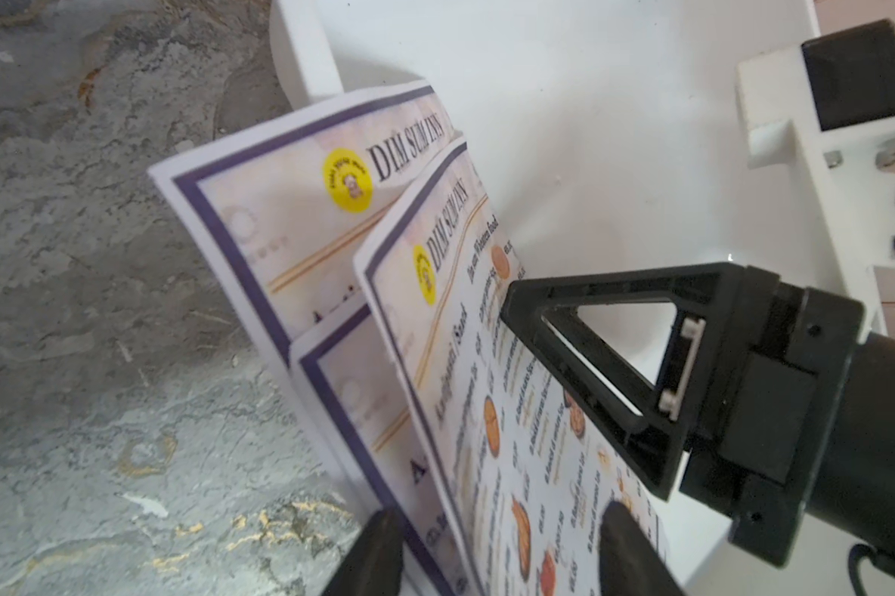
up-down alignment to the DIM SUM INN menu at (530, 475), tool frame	down by 0.035 m
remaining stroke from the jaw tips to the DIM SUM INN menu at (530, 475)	0.040 m
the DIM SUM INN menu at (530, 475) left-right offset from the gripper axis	right by 0.009 m
